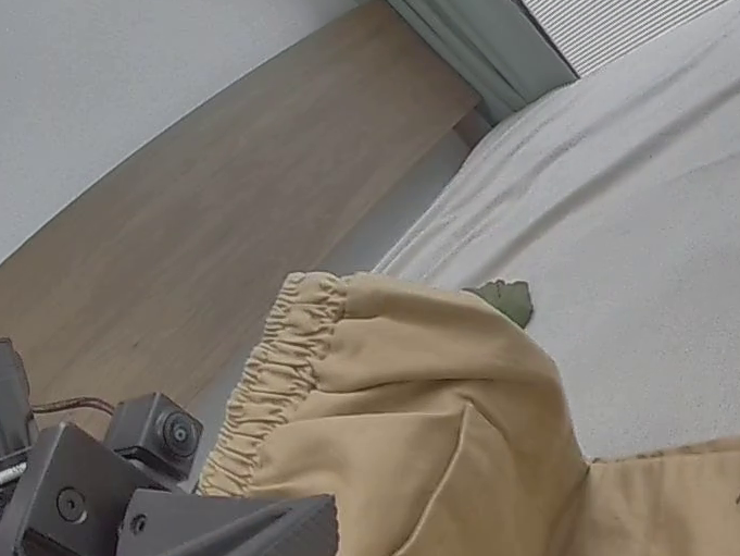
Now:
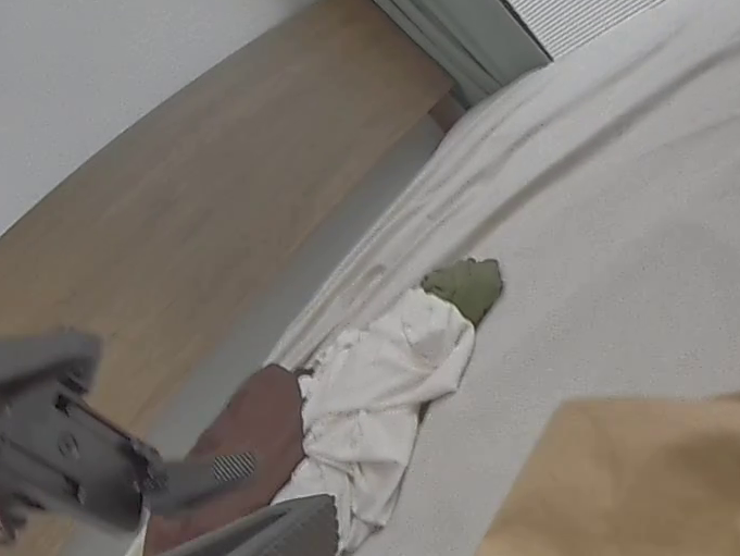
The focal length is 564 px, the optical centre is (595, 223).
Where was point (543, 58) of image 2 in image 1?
[570, 75]
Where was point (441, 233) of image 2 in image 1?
[468, 252]
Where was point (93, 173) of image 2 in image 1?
[118, 183]
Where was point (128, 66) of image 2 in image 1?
[155, 77]
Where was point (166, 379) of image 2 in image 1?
[188, 390]
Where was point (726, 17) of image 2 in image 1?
out of view
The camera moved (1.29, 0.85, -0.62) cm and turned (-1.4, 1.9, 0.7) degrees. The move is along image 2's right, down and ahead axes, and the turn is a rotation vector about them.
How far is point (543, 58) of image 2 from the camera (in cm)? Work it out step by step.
In image 1: (570, 75)
Lens distortion: small
With the camera's turn undone = (570, 75) rotated by (1.4, -1.9, -0.7) degrees = (549, 60)
Disparity in x = 549 - 543 = 6 px, too small to triangulate
Depth by eye ≈ 135.0 cm
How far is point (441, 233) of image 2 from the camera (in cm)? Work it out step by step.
In image 1: (468, 252)
Lens distortion: small
With the camera's turn undone = (468, 252) rotated by (1.4, -1.9, -0.7) degrees = (449, 240)
Disparity in x = 449 - 441 = 8 px, too small to triangulate
Depth by eye ≈ 77.6 cm
